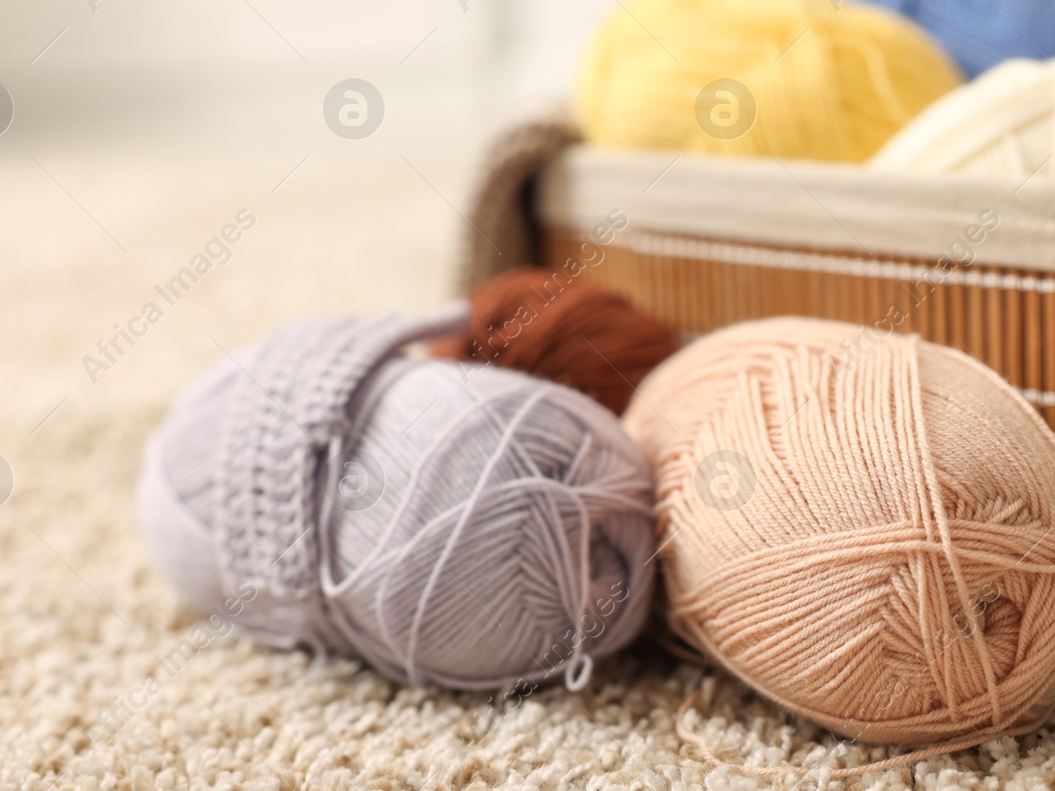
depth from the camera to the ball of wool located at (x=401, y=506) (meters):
0.470
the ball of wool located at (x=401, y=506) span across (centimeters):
9.3
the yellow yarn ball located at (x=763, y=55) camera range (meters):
0.567
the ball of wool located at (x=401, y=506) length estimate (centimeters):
13.2
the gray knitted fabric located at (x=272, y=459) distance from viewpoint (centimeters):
48.4
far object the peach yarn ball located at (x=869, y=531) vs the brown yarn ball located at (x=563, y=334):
brown yarn ball
